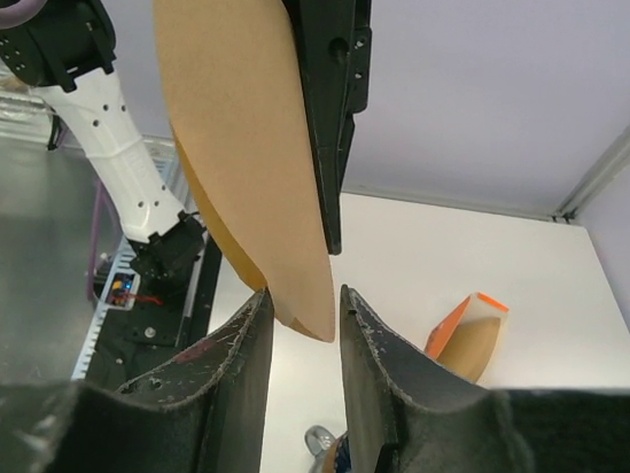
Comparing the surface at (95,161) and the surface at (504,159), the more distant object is the surface at (504,159).
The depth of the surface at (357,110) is 23.5 centimeters.
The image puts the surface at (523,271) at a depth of 80.8 centimeters.
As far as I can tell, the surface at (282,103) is 15.6 centimeters from the camera.
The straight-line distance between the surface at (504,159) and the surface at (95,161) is 71.8 centimeters.
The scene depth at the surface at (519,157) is 86.3 centimeters.
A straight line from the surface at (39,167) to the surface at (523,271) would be 87.1 centimeters long.
